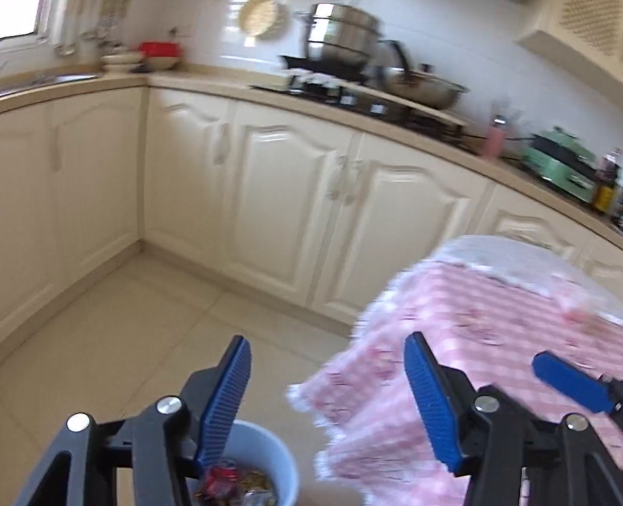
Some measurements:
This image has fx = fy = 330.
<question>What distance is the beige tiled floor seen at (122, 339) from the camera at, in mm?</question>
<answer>969 mm</answer>
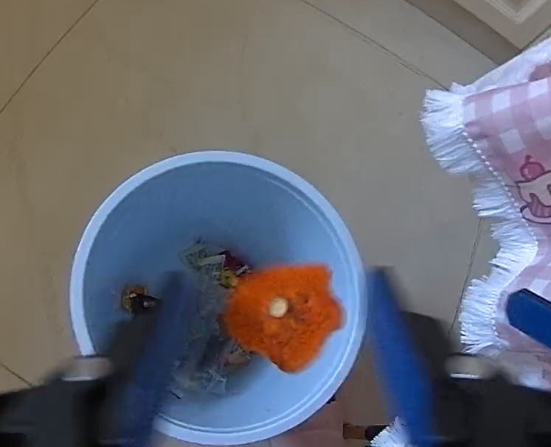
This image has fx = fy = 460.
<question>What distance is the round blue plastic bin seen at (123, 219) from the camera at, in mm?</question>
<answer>385 mm</answer>
